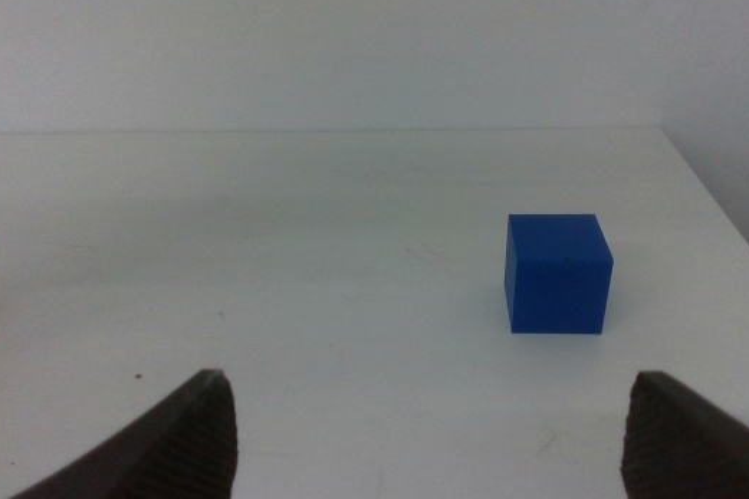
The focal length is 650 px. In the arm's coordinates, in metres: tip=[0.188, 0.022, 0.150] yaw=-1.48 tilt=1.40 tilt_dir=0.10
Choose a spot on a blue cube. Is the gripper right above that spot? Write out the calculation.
Blue cube: at (559, 272)
Where the gripper would land: below the image
Gap right in the image: about 0.078 m
Gap up in the image: about 0.209 m
Image right, in the arm's axes = (cos(yaw), sin(yaw)) = (cos(-1.48), sin(-1.48)) = (0.091, -0.996)
Image up, in the arm's axes = (-sin(yaw), cos(yaw)) = (0.996, 0.091)
Move = gap right * image right + gap up * image up = 0.078 * (0.091, -0.996) + 0.209 * (0.996, 0.091) = (0.215, -0.059) m
New position = tip + move = (0.188, 0.022) + (0.215, -0.059) = (0.403, -0.037) m
Length of the move = sqrt(0.215^2 + (-0.059)^2) = 0.223 m
Lined up (within 0.02 m)? 0.223 >= 0.02, so no
